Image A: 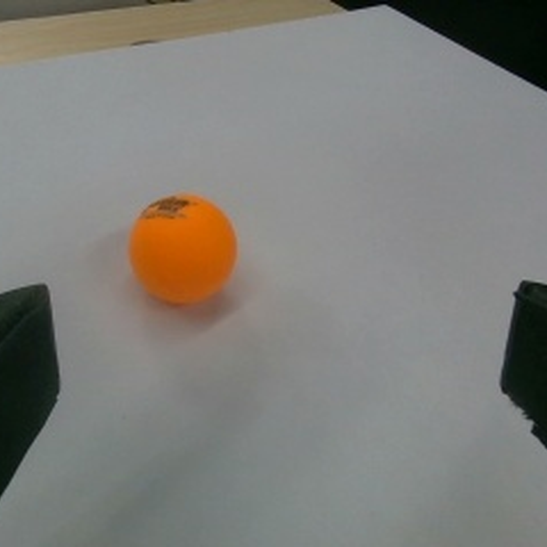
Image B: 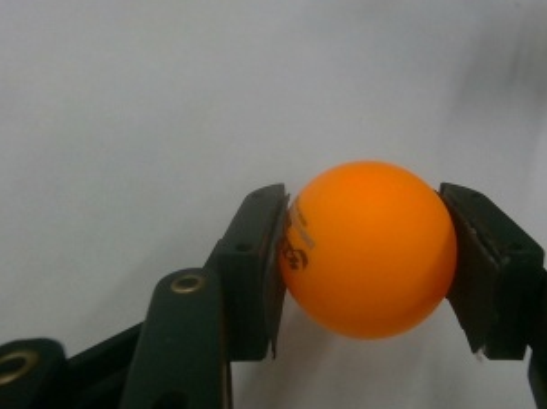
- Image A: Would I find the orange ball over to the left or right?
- Left
